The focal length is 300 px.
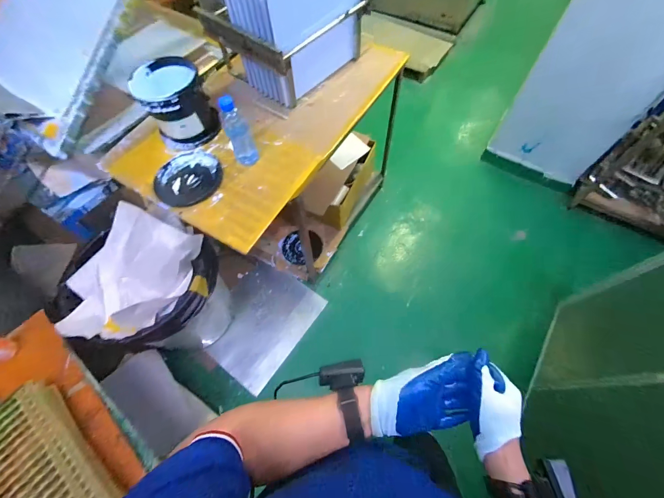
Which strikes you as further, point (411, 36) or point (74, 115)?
point (411, 36)

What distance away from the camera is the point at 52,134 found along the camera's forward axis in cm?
93.8

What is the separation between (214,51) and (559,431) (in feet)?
6.345

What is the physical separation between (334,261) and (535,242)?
1.444 m

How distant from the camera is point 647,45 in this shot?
4.097 ft

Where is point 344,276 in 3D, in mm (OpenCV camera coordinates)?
(70, 153, 1657)

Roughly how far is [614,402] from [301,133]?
4.317 feet

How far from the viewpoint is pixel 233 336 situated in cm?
148.5

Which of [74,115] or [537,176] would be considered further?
[537,176]

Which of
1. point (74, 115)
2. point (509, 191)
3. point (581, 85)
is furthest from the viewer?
point (509, 191)

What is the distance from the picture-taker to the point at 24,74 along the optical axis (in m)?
1.204

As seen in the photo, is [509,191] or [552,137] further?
[509,191]

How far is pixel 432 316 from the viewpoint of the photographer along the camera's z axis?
1.650 m

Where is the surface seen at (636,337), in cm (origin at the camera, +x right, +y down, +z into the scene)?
(106.1, 30.8, 102.8)

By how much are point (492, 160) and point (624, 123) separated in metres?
0.627

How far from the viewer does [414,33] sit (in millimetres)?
2235

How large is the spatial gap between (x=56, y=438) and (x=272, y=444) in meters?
0.716

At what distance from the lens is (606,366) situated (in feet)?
3.704

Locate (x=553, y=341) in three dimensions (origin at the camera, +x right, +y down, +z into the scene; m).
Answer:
(1.014, 0.424, 1.352)

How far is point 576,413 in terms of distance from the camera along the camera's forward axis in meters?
1.007

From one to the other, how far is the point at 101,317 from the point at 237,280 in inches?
26.73

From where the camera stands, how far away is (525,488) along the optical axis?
0.383 meters

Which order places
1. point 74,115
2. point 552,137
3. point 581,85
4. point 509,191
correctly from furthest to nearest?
1. point 509,191
2. point 552,137
3. point 581,85
4. point 74,115
